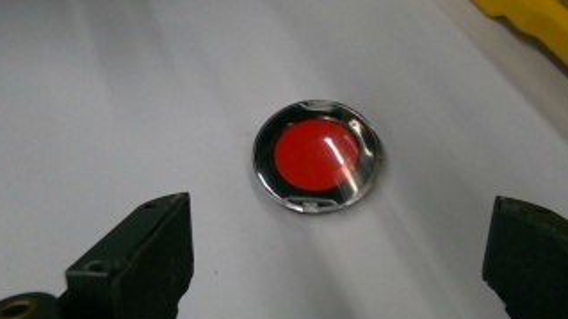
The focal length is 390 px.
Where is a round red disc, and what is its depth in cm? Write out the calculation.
Pixel: (317, 145)
Opposite edges: (275, 155), (358, 155)
Span in pixels = 358 − 275 = 83 px
True span ≈ 4.1 cm
Depth = focal length × true span / span in pixels = 390 × 4.1 / 83 = 19.3 cm
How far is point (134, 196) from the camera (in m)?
0.198
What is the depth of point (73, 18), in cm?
26.3
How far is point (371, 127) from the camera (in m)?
0.194
